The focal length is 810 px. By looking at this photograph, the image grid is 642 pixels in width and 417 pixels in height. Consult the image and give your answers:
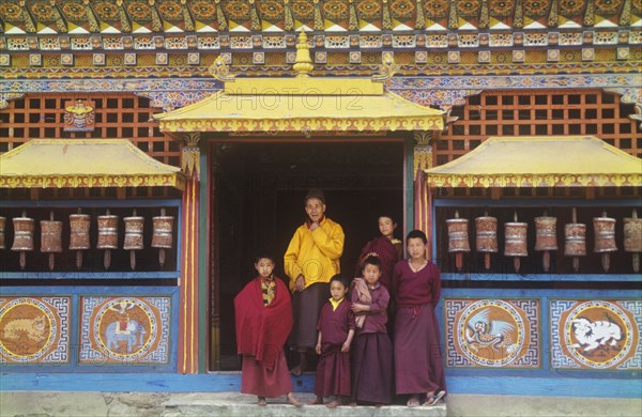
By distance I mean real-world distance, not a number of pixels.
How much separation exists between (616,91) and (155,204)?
15.6ft

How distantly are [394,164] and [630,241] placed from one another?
4324 mm

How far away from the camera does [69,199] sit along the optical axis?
27.2ft

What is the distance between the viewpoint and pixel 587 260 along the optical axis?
8.05 meters

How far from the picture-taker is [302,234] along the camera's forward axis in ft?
26.7

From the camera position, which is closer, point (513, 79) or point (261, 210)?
point (513, 79)

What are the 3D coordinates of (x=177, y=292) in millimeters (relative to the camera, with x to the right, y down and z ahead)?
(-1435, 837, 8102)

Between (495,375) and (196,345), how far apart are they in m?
2.93

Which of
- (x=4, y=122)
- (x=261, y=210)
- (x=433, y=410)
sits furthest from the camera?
(x=261, y=210)

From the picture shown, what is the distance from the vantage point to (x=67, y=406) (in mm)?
7992

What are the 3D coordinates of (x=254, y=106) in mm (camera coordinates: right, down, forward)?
(-632, -965, 7676)

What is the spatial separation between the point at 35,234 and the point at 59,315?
0.90m

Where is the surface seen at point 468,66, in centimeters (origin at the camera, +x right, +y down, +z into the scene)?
(149, -144, 824)

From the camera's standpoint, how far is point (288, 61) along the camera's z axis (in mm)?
8344

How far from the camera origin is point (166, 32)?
27.2ft

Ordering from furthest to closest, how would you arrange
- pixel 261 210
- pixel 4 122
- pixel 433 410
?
1. pixel 261 210
2. pixel 4 122
3. pixel 433 410

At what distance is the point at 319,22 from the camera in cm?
813

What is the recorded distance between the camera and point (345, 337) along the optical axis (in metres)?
7.31

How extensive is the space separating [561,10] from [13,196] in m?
5.81

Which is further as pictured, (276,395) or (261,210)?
(261,210)

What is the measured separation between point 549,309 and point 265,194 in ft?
16.5

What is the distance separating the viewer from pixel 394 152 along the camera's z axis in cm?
1140

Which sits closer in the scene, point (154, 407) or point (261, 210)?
point (154, 407)
